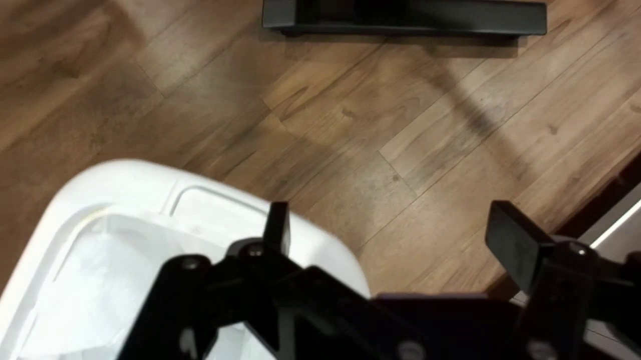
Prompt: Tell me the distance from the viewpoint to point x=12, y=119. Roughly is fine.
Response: 37 inches

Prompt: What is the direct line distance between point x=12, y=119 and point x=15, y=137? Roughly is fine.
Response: 2 inches

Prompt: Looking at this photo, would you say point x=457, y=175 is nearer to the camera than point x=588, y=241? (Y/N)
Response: N

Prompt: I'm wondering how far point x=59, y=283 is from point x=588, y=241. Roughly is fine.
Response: 33 inches

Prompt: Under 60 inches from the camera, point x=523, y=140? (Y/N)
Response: Y

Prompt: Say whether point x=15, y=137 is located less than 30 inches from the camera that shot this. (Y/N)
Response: N

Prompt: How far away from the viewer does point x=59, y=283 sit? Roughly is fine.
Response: 12 inches

